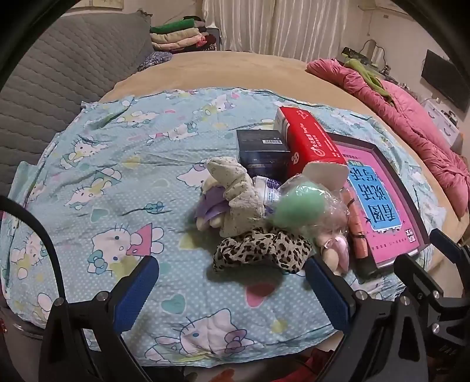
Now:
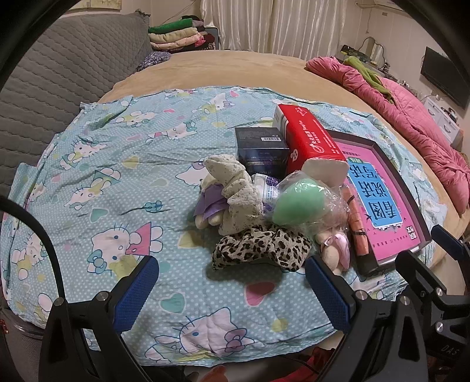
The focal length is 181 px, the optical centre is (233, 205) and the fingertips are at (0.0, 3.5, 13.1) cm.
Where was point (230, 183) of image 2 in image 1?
[232, 185]
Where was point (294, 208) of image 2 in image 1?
[295, 211]
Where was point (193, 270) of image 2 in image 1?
[194, 271]
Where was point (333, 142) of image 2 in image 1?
[334, 145]
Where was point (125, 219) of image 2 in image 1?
[125, 219]
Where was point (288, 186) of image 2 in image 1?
[290, 189]
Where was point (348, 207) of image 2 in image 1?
[348, 211]
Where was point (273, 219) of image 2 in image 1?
[274, 222]
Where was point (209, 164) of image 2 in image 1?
[211, 167]
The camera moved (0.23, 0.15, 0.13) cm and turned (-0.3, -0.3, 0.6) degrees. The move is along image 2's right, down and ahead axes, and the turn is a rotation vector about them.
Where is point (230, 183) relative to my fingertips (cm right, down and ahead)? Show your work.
In image 1: (232, 185)
Lens distortion: small
Corrected for the turn = (232, 185) rotated by (0.3, 0.3, -0.6) degrees = (233, 184)
Shift in x = 233 - 230 = 3 px, too small to triangulate
Depth ~ 17.2 cm
Right of the camera = (x - centre x) * depth / focal length = (230 - 233) * 17.2 / 181 = -0.3 cm
Down from the camera = (y - centre y) * depth / focal length = (183 - 205) * 17.2 / 181 = -2.1 cm
From the fingertips = (right, down, depth) - fingertips = (-0.3, -2.1, 17.2) - (0.0, 3.5, 13.1) = (-0.3, -5.6, 4.1) cm
Is that point where the fingertips would close? no
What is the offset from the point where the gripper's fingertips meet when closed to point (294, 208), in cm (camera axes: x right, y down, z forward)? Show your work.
In image 1: (295, 211)
Lens distortion: small
Corrected for the turn = (295, 211) rotated by (0.3, 0.3, -0.6) degrees = (296, 209)
Shift in x = 296 - 294 = 2 px, too small to triangulate
Depth ~ 16.2 cm
Right of the camera ~ 5.7 cm
Down from the camera ~ 0.3 cm
From the fingertips = (right, down, depth) - fingertips = (5.7, 0.3, 16.2) - (0.0, 3.5, 13.1) = (5.7, -3.2, 3.1) cm
Is that point where the fingertips would close? no
